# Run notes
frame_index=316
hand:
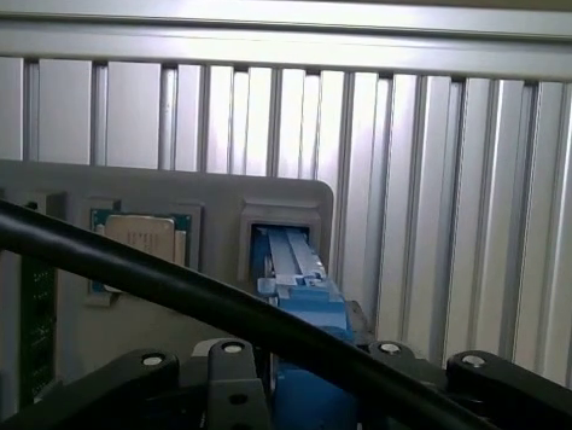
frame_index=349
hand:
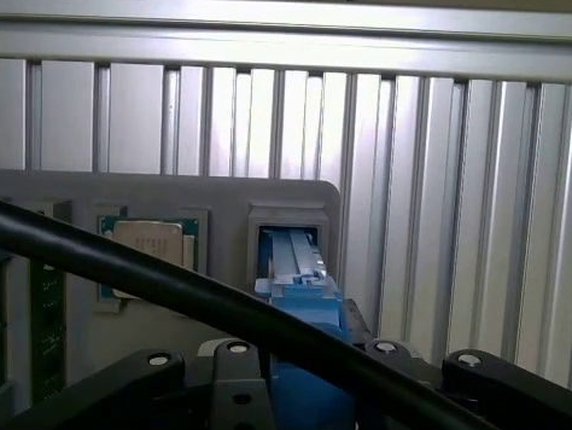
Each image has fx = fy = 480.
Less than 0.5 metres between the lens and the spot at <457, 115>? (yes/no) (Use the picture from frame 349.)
Yes.
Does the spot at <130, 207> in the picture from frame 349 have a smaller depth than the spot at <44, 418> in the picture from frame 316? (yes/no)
No.
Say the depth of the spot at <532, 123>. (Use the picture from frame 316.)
0.268 metres.
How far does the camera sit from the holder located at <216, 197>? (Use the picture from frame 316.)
0.260 metres.
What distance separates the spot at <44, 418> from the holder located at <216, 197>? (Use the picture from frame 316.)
0.185 metres.
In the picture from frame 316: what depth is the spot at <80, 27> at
0.256 metres.
